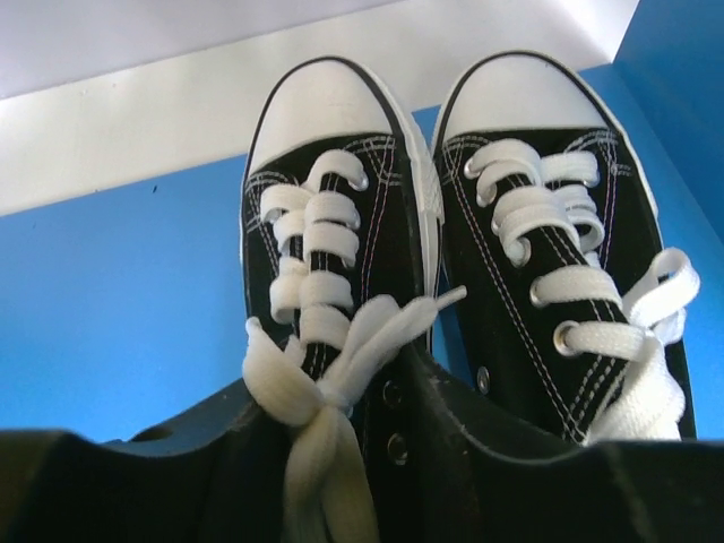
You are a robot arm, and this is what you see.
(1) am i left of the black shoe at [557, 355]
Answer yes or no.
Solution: Yes.
